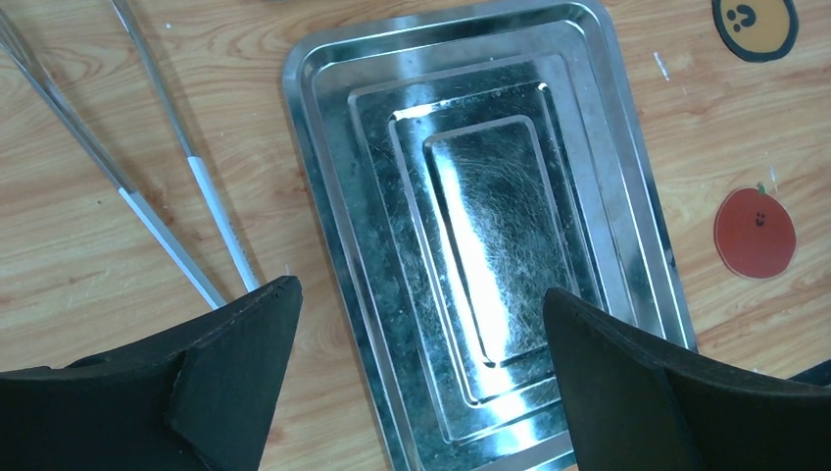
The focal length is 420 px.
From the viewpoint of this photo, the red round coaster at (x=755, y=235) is 14.5 inches away.
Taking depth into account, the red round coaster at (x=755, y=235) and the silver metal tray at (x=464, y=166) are 10.7 inches apart.
